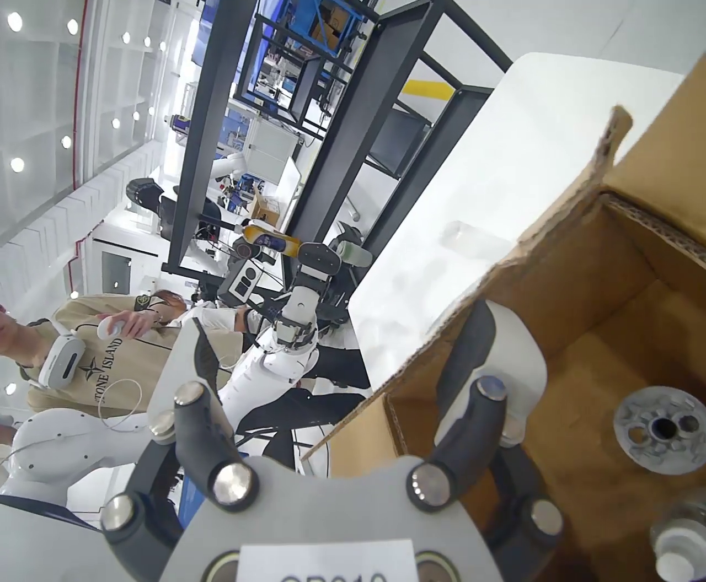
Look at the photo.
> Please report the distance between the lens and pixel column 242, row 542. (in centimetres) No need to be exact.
5 cm.
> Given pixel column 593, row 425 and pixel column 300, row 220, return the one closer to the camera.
Pixel column 593, row 425.
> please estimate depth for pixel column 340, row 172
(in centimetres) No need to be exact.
68 cm.
